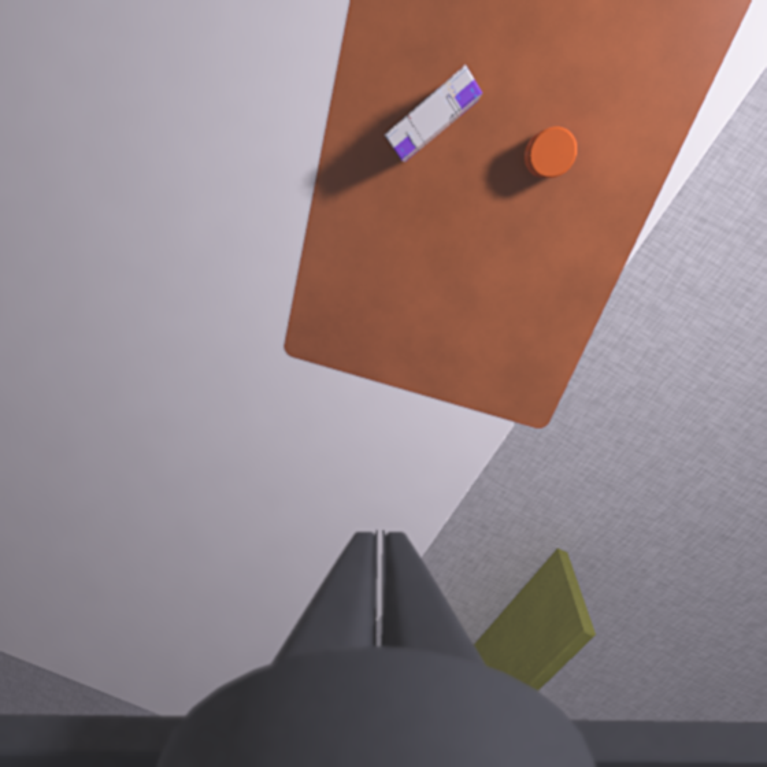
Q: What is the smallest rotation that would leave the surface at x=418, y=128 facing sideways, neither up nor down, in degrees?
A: Approximately 90 degrees
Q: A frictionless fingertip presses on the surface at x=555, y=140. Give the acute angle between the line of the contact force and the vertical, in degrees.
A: Approximately 0 degrees
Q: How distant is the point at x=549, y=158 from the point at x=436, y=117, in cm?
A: Approximately 9.1 cm
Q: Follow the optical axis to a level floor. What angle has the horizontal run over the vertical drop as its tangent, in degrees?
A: Approximately 24 degrees
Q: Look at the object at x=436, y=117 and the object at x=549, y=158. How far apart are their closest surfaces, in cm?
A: Approximately 5.0 cm
